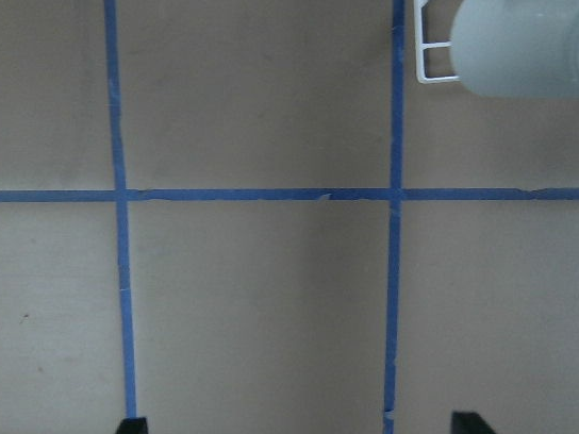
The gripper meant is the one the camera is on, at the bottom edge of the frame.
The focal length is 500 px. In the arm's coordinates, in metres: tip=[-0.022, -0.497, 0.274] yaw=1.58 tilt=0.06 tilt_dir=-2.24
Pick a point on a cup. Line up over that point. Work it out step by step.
Cup: pixel (520, 44)
Going straight down, the gripper lands at: (288, 287)
Error right in the image ≈ 0.130 m
Error up in the image ≈ 0.160 m
Image right, in the arm's axes = (cos(yaw), sin(yaw)) = (cos(1.58), sin(1.58)) = (-0.009, 1.000)
Image up, in the arm's axes = (-sin(yaw), cos(yaw)) = (-1.000, -0.009)
Move = error right · image right + error up · image up = 0.130 · (-0.009, 1.000) + 0.160 · (-1.000, -0.009) = (-0.161, 0.129) m
Target = tip + move = (-0.022, -0.497) + (-0.161, 0.129) = (-0.183, -0.368) m
Length of the move = √((-0.161)² + 0.129²) = 0.206 m
Lined up to begin with (within 0.02 m)? 0.206 ≥ 0.02, so no
